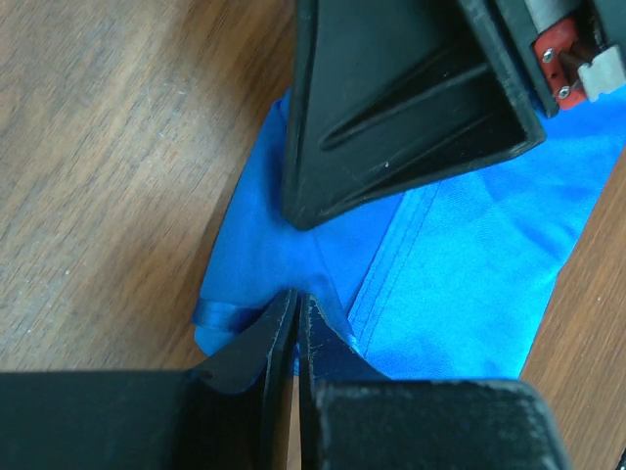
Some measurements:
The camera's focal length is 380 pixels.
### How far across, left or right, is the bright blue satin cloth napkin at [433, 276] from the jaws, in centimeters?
Best guess: 6.1 cm to the right.

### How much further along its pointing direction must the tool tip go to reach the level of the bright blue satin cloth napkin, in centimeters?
It's 2.3 cm.

